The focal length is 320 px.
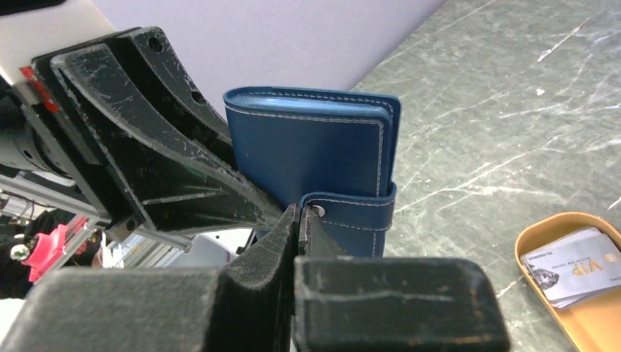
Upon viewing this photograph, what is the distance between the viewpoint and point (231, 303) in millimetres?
39

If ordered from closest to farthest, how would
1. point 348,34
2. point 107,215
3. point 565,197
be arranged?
point 107,215 < point 565,197 < point 348,34

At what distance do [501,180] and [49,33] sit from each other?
0.52m

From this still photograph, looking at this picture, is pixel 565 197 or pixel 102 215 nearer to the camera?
pixel 102 215

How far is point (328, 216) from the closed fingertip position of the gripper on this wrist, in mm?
14

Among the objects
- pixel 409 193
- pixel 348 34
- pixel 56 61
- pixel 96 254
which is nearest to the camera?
pixel 56 61

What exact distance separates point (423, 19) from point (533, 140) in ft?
1.37

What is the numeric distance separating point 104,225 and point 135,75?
0.08 m

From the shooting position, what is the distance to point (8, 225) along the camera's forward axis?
1.06 meters

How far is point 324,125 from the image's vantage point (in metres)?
0.13

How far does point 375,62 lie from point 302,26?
0.21m

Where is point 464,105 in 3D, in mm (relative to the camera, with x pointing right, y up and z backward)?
(264, 122, -561)

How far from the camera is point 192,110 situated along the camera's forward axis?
16.3cm

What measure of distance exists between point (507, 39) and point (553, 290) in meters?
0.45

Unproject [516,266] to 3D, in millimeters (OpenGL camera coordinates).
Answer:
(261, -119, -409)

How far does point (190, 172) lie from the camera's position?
165mm

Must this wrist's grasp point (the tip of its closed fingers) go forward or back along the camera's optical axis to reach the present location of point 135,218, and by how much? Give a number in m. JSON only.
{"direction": "forward", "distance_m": 0.027}

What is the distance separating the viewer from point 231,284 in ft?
0.13

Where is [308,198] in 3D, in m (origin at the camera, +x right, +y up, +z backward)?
(-0.004, -0.011, -0.151)

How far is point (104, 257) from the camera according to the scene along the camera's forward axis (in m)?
0.99

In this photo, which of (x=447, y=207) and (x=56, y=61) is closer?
(x=56, y=61)

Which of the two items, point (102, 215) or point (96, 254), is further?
point (96, 254)

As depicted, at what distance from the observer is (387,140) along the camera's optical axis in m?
0.13

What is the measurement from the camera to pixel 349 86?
29.78 inches

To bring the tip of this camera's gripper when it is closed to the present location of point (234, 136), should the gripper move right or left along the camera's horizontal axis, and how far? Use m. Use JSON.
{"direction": "left", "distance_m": 0.033}

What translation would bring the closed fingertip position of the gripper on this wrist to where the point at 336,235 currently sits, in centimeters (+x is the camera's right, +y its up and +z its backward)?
(1.6, -1.3, -1.4)

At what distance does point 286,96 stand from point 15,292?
5.163 feet
